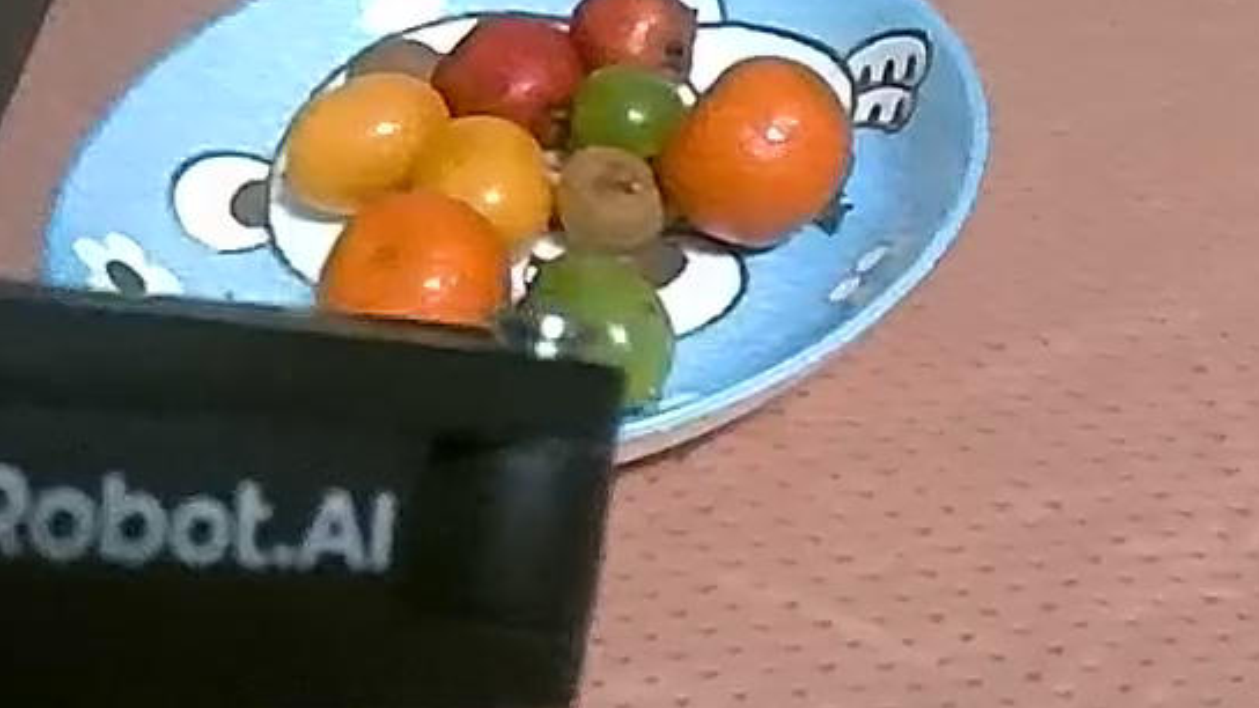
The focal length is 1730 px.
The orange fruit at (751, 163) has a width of 34 millimeters.
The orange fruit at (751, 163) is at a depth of 341 millimeters.
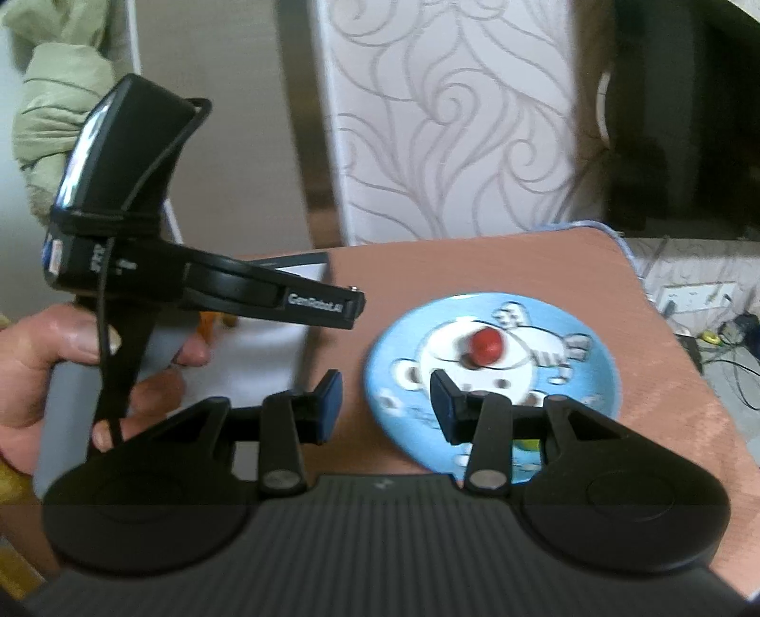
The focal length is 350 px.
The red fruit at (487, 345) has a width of 29 millimeters.
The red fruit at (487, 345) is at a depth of 287 millimeters.
